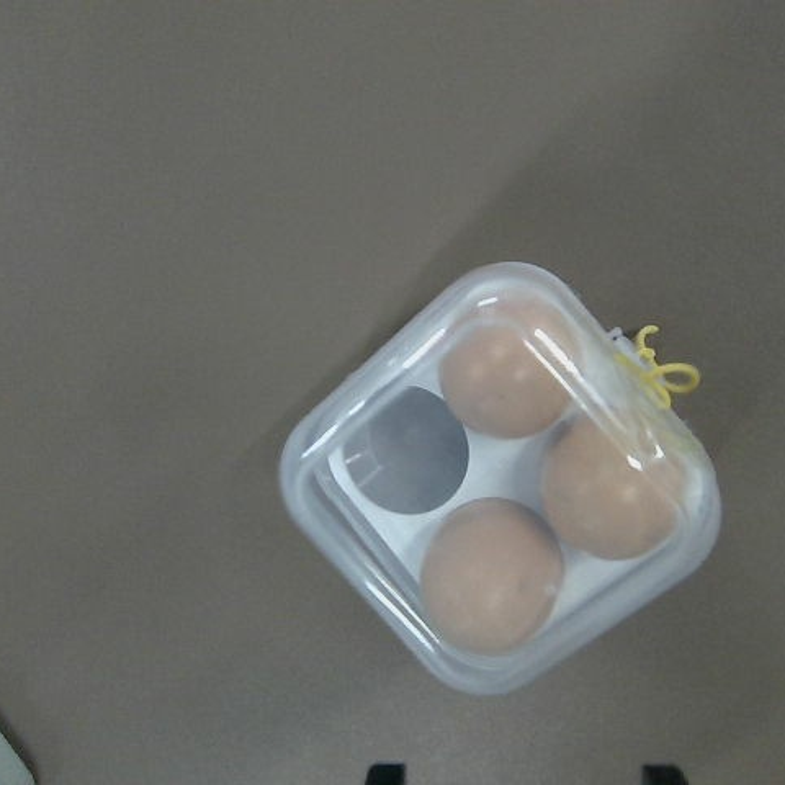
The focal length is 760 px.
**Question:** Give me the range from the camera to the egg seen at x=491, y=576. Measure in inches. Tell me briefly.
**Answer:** 8.5 in, roughly.

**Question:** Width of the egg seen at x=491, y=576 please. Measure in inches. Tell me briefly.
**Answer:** Close to 1.6 in.

